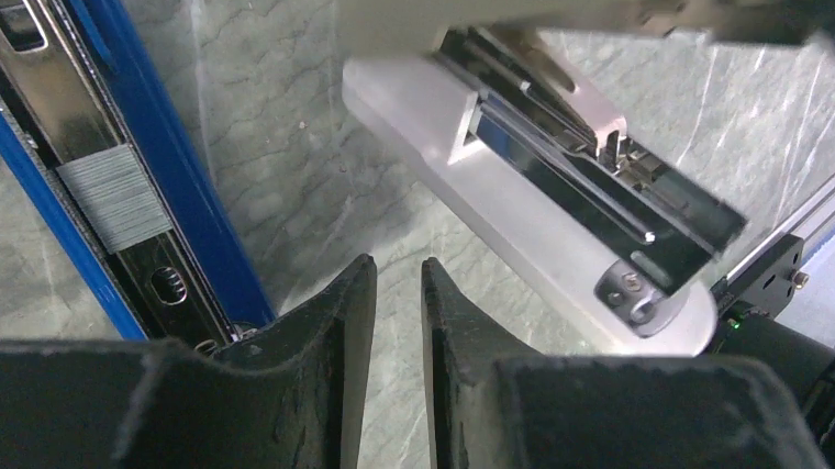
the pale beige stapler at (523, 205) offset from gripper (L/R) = Right 0.028 m
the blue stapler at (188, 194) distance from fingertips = 0.063 m
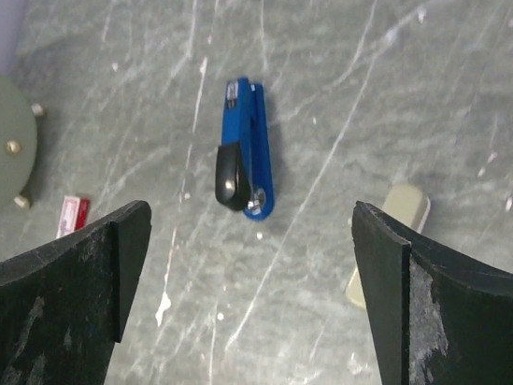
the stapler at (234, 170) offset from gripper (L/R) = Left 0.025 m
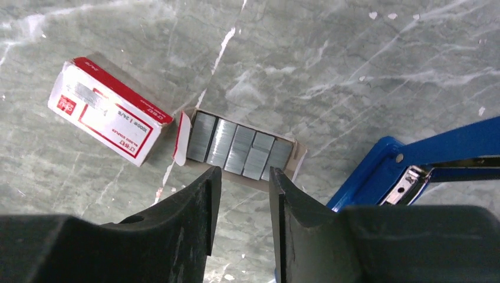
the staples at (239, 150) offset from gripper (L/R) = Left 0.005 m
